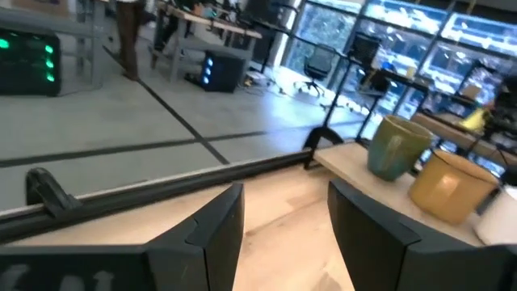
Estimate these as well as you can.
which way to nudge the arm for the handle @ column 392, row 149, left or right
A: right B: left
A
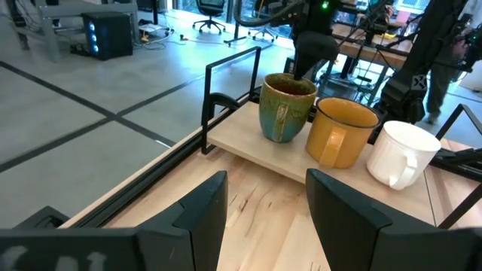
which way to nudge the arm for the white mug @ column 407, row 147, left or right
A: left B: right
B
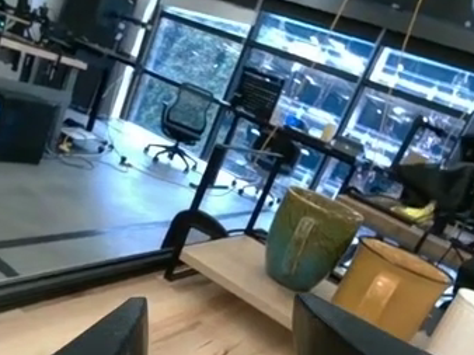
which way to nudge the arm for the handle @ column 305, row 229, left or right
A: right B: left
A
